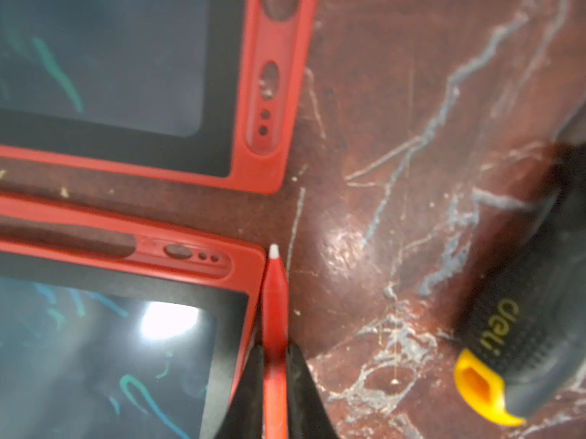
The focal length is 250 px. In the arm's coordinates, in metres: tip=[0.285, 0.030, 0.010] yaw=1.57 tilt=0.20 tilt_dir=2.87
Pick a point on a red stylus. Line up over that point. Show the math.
Red stylus: pixel (273, 295)
Spot straight below the gripper: (275, 356)
Offset right in the image ≈ -0.001 m
Offset up in the image ≈ 0.028 m
Image right, in the arm's axes = (cos(yaw), sin(yaw)) = (cos(1.57), sin(1.57)) = (0.001, 1.000)
Image up, in the arm's axes = (-sin(yaw), cos(yaw)) = (-1.000, 0.001)
Move = offset right × image right + offset up × image up = -0.001 × (0.001, 1.000) + 0.028 × (-1.000, 0.001) = (-0.028, -0.001) m
Target = tip + move = (0.285, 0.030) + (-0.028, -0.001) = (0.257, 0.029) m
Length of the move = √((-0.028)² + (-0.001)²) = 0.028 m
Lined up before moving (within 0.02 m)? 0.028 ≥ 0.02, so no
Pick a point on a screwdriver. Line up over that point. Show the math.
Screwdriver: pixel (532, 330)
Spot straight below the gripper: (275, 356)
Offset right in the image ≈ 0.073 m
Offset up in the image ≈ 0.026 m
Image right, in the arm's axes = (cos(yaw), sin(yaw)) = (cos(1.57), sin(1.57)) = (0.001, 1.000)
Image up, in the arm's axes = (-sin(yaw), cos(yaw)) = (-1.000, 0.001)
Move = offset right × image right + offset up × image up = 0.073 × (0.001, 1.000) + 0.026 × (-1.000, 0.001) = (-0.026, 0.073) m
Target = tip + move = (0.285, 0.030) + (-0.026, 0.073) = (0.259, 0.103) m
Length of the move = √((-0.026)² + 0.073²) = 0.077 m
Lined up before moving (within 0.02 m)? 0.077 ≥ 0.02, so no
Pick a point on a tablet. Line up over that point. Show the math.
Tablet: pixel (156, 89)
Spot straight below the gripper: (275, 356)
Offset right in the image ≈ -0.032 m
Offset up in the image ≈ 0.087 m
Image right, in the arm's axes = (cos(yaw), sin(yaw)) = (cos(1.57), sin(1.57)) = (0.001, 1.000)
Image up, in the arm's axes = (-sin(yaw), cos(yaw)) = (-1.000, 0.001)
Move = offset right × image right + offset up × image up = -0.032 × (0.001, 1.000) + 0.087 × (-1.000, 0.001) = (-0.087, -0.032) m
Target = tip + move = (0.285, 0.030) + (-0.087, -0.032) = (0.198, -0.002) m
Length of the move = √((-0.087)² + (-0.032)²) = 0.093 m
Lined up before moving (within 0.02 m)? 0.093 ≥ 0.02, so no
